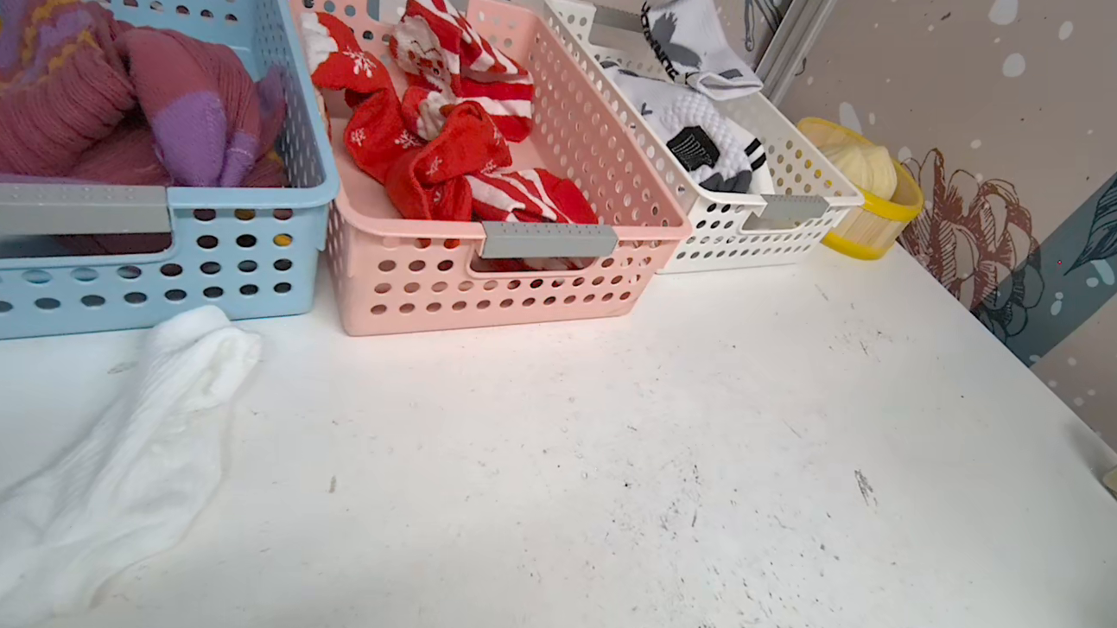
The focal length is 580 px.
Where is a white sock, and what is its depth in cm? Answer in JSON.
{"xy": [113, 504], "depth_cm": 21.3}
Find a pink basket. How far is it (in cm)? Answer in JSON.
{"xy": [412, 281], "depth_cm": 30.3}
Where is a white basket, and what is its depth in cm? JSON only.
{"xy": [752, 230], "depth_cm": 47.9}
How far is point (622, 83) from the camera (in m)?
0.541
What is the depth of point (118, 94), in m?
0.271
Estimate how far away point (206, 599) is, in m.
0.221
